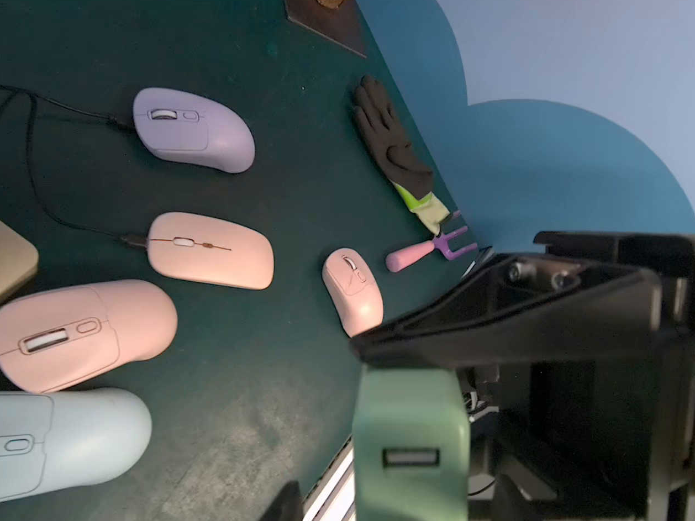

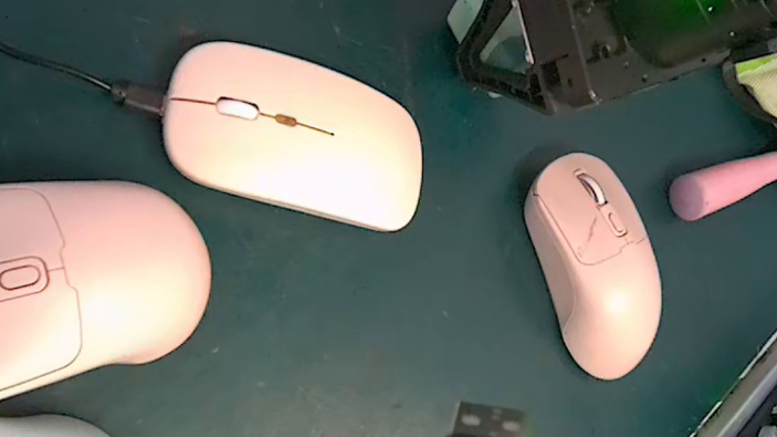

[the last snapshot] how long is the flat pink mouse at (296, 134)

About 0.105 m.

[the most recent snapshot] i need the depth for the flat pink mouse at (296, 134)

Close to 0.287 m.

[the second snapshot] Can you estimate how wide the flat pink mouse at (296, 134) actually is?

0.056 m wide.

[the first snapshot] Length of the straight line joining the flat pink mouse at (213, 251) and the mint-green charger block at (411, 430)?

It comes to 0.297 m.

